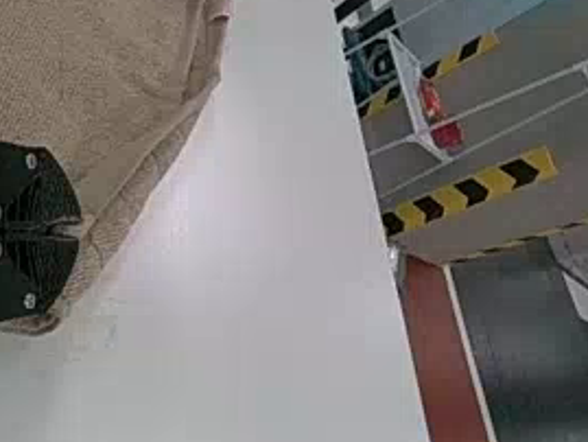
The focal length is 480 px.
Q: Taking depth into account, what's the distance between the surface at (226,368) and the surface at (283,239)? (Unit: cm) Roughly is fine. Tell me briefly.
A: The distance from the surface at (226,368) to the surface at (283,239) is 12 centimeters.
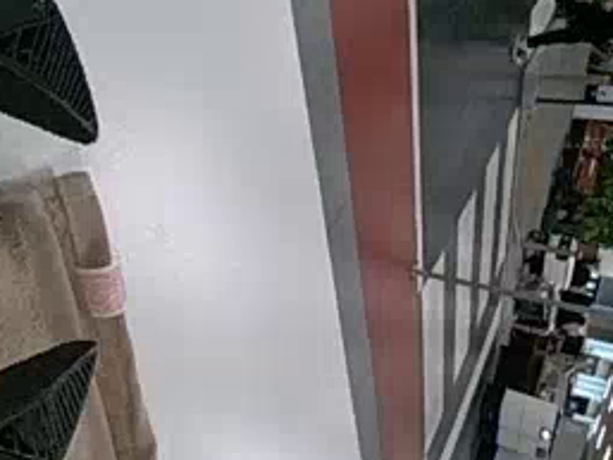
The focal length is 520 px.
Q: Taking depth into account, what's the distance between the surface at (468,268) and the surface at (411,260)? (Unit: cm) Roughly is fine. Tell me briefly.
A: The distance from the surface at (468,268) to the surface at (411,260) is 196 centimeters.
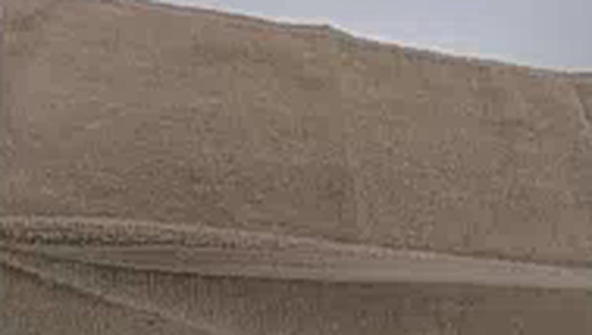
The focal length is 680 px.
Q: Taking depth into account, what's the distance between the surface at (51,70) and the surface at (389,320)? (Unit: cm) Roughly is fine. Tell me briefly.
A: The distance from the surface at (51,70) to the surface at (389,320) is 23 centimeters.
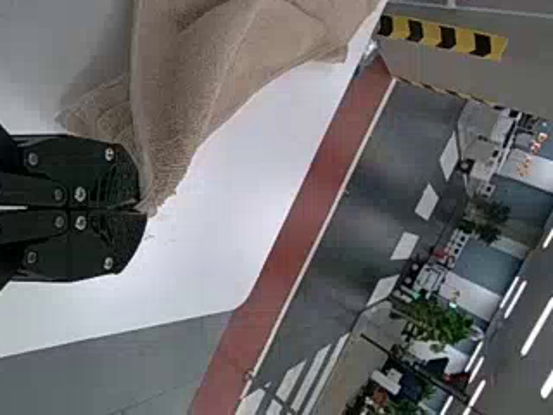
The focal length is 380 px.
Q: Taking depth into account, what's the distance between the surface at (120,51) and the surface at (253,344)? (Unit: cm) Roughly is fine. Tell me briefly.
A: The distance from the surface at (120,51) to the surface at (253,344) is 306 centimeters.
